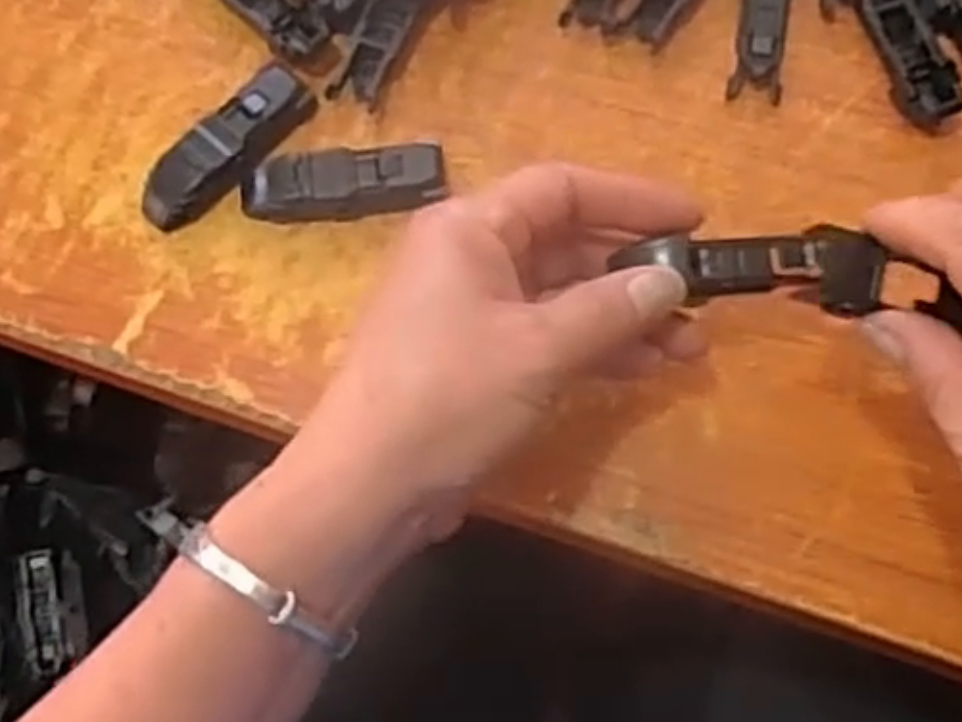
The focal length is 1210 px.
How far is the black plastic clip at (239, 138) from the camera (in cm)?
43.7
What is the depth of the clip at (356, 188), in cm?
43.2
